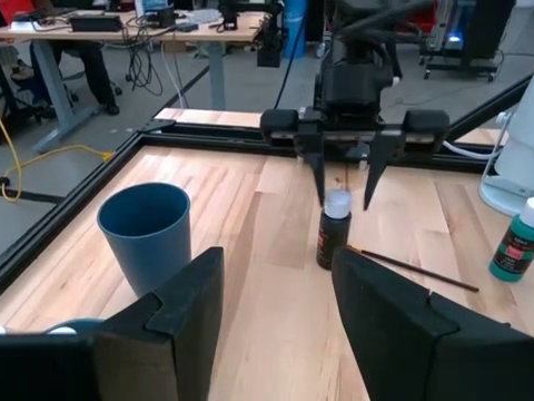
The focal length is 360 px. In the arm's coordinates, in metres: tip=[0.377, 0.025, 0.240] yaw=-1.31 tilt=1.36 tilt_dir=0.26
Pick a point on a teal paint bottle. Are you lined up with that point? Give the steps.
Teal paint bottle: pixel (525, 237)
Going straight down, the gripper lands: below the picture
Offset right in the picture: about 0.279 m
Offset up in the picture: about 0.215 m
Picture right, in the arm's axes = (cos(yaw), sin(yaw)) = (cos(-1.31), sin(-1.31)) = (0.258, -0.966)
Picture up, in the arm's axes = (-sin(yaw), cos(yaw)) = (0.966, 0.258)
Move = offset right * picture right + offset up * picture up = 0.279 * (0.258, -0.966) + 0.215 * (0.966, 0.258) = (0.280, -0.214) m
New position = tip + move = (0.377, 0.025) + (0.280, -0.214) = (0.657, -0.189) m
Length of the move = sqrt(0.280^2 + (-0.214)^2) = 0.352 m
Lined up (within 0.02 m)? 0.352 >= 0.02, so no
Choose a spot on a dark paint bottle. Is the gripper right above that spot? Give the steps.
Dark paint bottle: pixel (335, 223)
Going straight down, the gripper lands: below the picture
Offset right in the picture: about 0.082 m
Offset up in the picture: about 0.238 m
Picture right, in the arm's axes = (cos(yaw), sin(yaw)) = (cos(-1.31), sin(-1.31)) = (0.258, -0.966)
Picture up, in the arm's axes = (-sin(yaw), cos(yaw)) = (0.966, 0.258)
Move = offset right * picture right + offset up * picture up = 0.082 * (0.258, -0.966) + 0.238 * (0.966, 0.258) = (0.251, -0.018) m
New position = tip + move = (0.377, 0.025) + (0.251, -0.018) = (0.628, 0.007) m
Length of the move = sqrt(0.251^2 + (-0.018)^2) = 0.252 m
Lined up (within 0.02 m)? 0.252 >= 0.02, so no
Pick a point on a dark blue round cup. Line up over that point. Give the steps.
Dark blue round cup: pixel (145, 215)
Going straight down, the gripper lands: below the picture
Offset right in the picture: about -0.120 m
Offset up in the picture: about 0.229 m
Picture right, in the arm's axes = (cos(yaw), sin(yaw)) = (cos(-1.31), sin(-1.31)) = (0.258, -0.966)
Picture up, in the arm's axes = (-sin(yaw), cos(yaw)) = (0.966, 0.258)
Move = offset right * picture right + offset up * picture up = -0.120 * (0.258, -0.966) + 0.229 * (0.966, 0.258) = (0.190, 0.175) m
New position = tip + move = (0.377, 0.025) + (0.190, 0.175) = (0.567, 0.200) m
Length of the move = sqrt(0.190^2 + 0.175^2) = 0.258 m
Lined up before moving (within 0.02 m)? 0.258 >= 0.02, so no
